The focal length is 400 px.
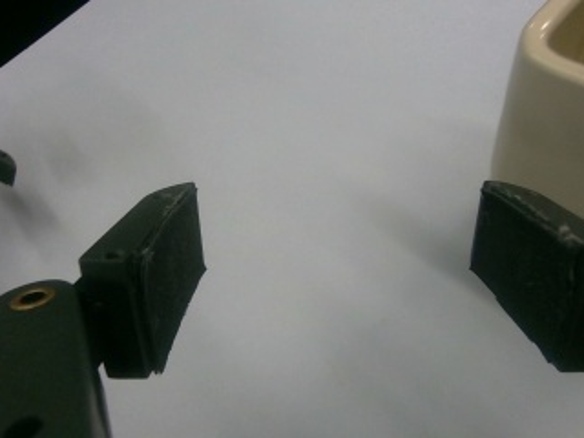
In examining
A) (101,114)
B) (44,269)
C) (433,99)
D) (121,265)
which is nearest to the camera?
(121,265)

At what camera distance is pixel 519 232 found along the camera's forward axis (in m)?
0.084

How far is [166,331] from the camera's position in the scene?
0.083 m

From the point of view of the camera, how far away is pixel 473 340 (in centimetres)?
17.5

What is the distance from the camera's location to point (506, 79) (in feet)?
0.796

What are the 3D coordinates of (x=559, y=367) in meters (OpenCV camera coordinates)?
(0.053, 0.029, 0.075)

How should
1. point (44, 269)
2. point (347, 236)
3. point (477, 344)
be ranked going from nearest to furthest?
point (477, 344) → point (347, 236) → point (44, 269)

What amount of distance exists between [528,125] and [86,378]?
0.441 feet

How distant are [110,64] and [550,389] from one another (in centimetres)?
42.0

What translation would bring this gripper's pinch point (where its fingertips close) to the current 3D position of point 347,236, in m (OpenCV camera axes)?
(0.017, 0.003, 0.108)

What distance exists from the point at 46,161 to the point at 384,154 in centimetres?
27.5

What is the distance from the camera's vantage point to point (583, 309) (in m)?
0.070

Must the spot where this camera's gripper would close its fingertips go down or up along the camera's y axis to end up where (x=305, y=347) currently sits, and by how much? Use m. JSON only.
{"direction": "down", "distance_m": 0.057}

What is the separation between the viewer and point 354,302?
20.0cm

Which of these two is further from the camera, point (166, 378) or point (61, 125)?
point (61, 125)

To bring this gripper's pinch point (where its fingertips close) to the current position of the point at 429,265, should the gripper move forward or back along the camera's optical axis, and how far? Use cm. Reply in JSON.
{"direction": "forward", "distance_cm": 8.6}

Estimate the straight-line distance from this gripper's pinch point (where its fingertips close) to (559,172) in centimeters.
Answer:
7.8

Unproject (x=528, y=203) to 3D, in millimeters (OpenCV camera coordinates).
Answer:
(52, -3, 84)

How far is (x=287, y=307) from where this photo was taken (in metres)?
0.210

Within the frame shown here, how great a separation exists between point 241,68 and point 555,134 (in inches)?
10.20

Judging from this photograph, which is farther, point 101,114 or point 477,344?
point 101,114

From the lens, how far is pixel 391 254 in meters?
0.207

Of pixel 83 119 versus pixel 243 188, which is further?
pixel 83 119

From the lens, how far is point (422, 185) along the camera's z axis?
0.730 feet

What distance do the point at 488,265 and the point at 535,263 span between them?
0.017 m

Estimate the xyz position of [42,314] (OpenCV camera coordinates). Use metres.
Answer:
(-0.040, 0.015, 0.065)

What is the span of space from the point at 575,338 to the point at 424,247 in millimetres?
133
